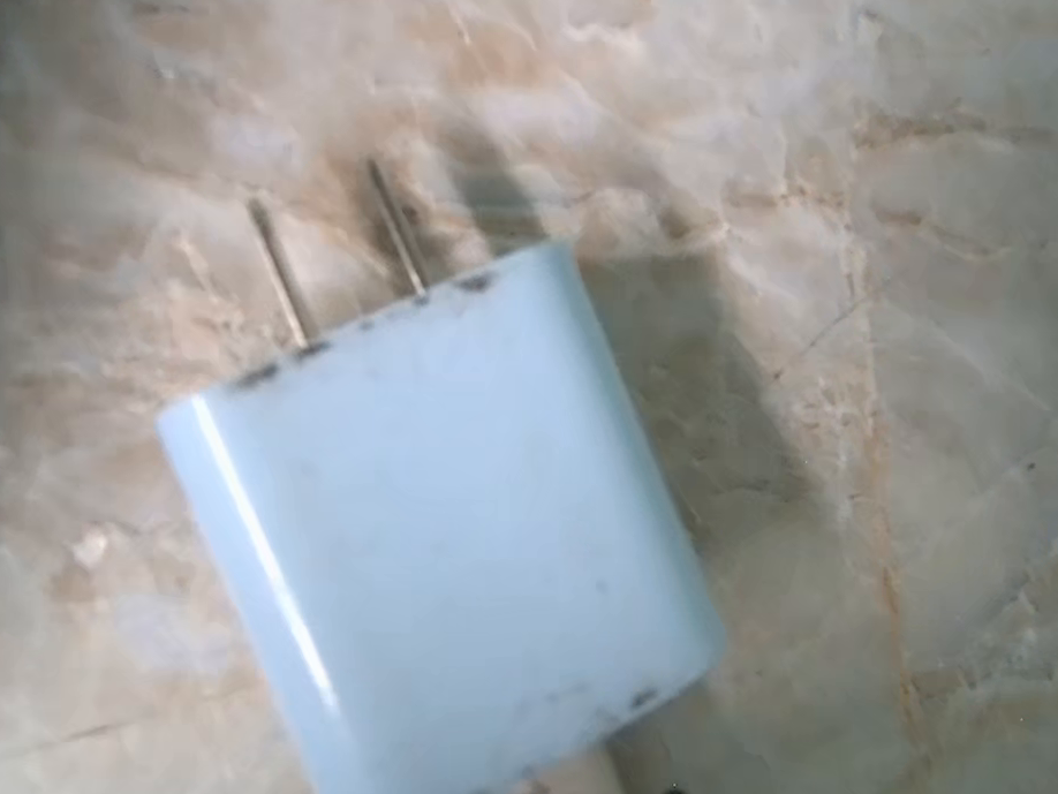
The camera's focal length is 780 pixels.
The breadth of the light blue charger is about 4.1 cm.
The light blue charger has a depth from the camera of 7.3 cm.
